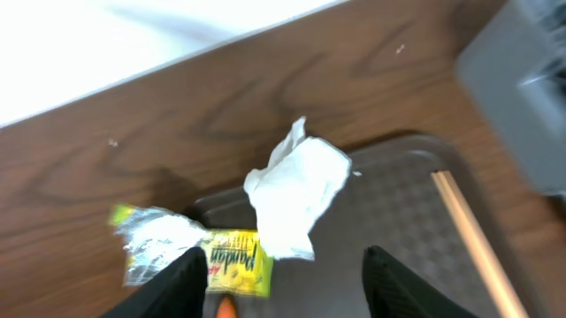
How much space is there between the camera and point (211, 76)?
344mm

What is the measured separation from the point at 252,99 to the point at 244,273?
0.19m

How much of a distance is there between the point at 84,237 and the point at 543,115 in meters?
0.45

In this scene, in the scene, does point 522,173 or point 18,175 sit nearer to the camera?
point 522,173

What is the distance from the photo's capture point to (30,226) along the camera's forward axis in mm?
297

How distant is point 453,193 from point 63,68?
0.42 meters

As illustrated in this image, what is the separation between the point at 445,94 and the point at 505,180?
108 millimetres

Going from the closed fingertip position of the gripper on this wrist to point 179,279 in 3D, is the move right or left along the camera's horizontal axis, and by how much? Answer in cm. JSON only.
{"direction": "left", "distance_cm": 2.5}

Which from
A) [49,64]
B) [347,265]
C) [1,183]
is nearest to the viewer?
[347,265]

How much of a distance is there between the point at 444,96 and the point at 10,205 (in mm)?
488

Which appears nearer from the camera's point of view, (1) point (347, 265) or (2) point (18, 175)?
(1) point (347, 265)

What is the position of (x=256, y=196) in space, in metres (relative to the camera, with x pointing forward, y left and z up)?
(0.267, 0.026, -0.034)

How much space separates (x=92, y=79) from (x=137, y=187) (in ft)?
0.47

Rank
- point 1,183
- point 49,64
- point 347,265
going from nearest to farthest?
point 347,265
point 49,64
point 1,183

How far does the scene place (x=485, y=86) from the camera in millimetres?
294

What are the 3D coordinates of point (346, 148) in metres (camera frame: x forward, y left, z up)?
(0.305, -0.065, 0.011)

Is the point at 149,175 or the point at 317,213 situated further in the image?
the point at 149,175

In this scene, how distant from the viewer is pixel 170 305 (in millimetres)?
66

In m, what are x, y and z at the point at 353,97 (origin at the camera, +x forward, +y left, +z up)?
(0.324, -0.077, 0.070)

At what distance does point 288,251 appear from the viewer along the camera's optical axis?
0.877ft

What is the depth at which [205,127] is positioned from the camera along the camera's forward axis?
32.2 cm

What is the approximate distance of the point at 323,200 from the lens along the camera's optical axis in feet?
0.91

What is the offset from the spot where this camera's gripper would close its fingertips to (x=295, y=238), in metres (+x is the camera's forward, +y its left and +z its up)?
(0.176, -0.011, -0.041)

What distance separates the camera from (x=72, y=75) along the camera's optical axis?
31.6 cm

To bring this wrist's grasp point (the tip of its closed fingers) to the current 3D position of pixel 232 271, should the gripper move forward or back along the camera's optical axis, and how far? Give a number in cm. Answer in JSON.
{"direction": "forward", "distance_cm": 16.6}

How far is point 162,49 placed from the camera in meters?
0.33

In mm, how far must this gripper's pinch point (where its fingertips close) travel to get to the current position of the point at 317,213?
186
